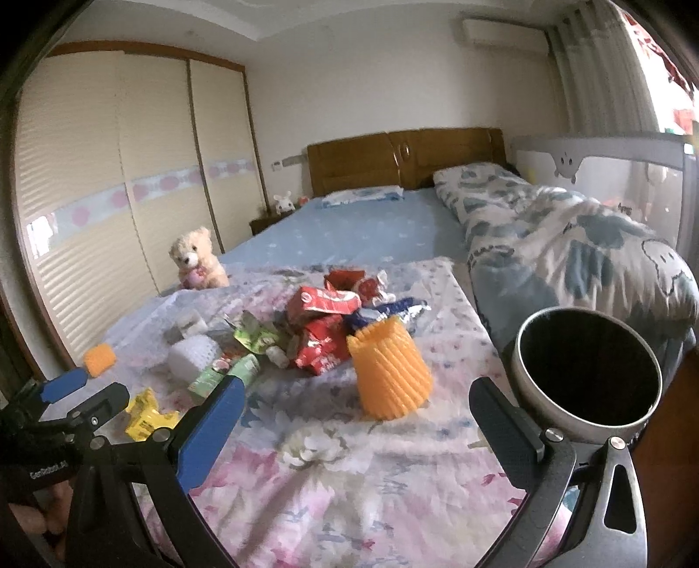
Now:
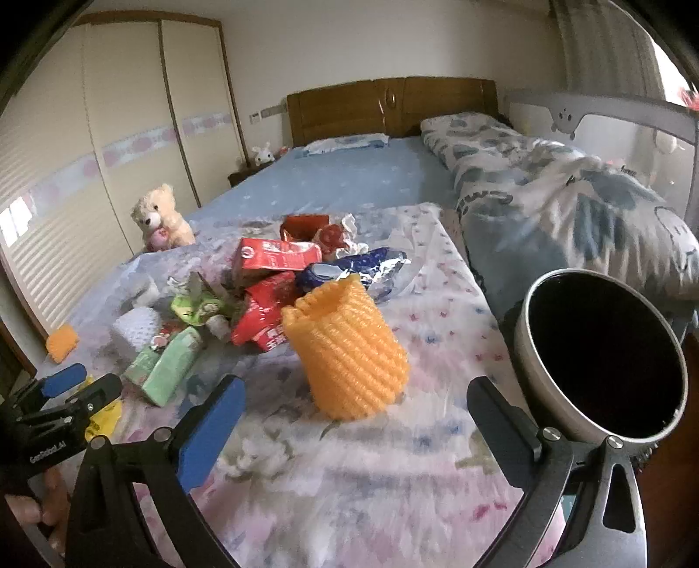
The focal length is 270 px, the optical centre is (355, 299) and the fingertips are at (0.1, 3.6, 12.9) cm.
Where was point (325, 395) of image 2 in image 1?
[374, 399]
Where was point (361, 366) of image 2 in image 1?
[403, 377]
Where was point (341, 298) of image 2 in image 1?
[389, 329]
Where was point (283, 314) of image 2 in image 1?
[348, 341]
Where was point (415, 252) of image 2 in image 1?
[433, 300]
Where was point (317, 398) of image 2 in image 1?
[366, 404]
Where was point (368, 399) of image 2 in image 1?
[406, 401]
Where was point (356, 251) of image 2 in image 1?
[387, 300]
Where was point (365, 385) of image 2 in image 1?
[404, 390]
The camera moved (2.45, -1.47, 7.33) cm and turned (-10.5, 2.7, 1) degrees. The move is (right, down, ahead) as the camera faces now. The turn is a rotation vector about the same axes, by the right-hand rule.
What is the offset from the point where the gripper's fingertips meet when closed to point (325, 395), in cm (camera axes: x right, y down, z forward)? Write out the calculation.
Match in image 1: (374, 399)
Lens distortion: small
With the camera's turn undone = (374, 399) rotated by (10.5, -2.7, -1) degrees = (362, 345)
Disparity in y = 345 - 395 = -50 px
Pixels from centre = 345 - 299 = 46 px
Depth = (focal length * move down - pixels from centre * move ahead) / disparity = (270 * (-1.47) - 46 * 7.33) / (-50) = (-396.9 - 337.18) / (-50) = -734.08 / (-50) = 14.7 cm
Right of the camera ~ -1.7 cm
Down from the camera ~ 5.5 cm
Offset = (right, down, depth) - fingertips = (-1.7, 5.5, 14.7) - (0.1, 3.6, 12.9) = (-1.8, 1.9, 1.8) cm
Between the fingers? no
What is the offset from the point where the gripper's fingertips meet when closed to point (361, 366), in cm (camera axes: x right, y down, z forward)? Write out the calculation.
Match in image 1: (403, 377)
Lens distortion: small
With the camera's turn undone = (403, 377) rotated by (10.5, -2.7, -1) degrees = (389, 324)
Disparity in y = 324 - 366 = -42 px
Pixels from centre = 324 - 299 = 25 px
Depth = (focal length * move down - pixels from centre * move ahead) / disparity = (270 * (-1.47) - 25 * 7.33) / (-42) = (-396.9 - 183.25) / (-42) = -580.15 / (-42) = 13.8 cm
Right of the camera = (x - centre x) * depth / focal length = (361 - 355) * 13.8 / 270 = 0.3 cm
Down from the camera = (y - centre y) * depth / focal length = (366 - 299) * 13.8 / 270 = 3.4 cm
Offset = (right, down, depth) - fingertips = (0.3, 3.4, 13.8) - (0.1, 3.6, 12.9) = (0.2, -0.2, 0.9) cm
Between the fingers? maybe
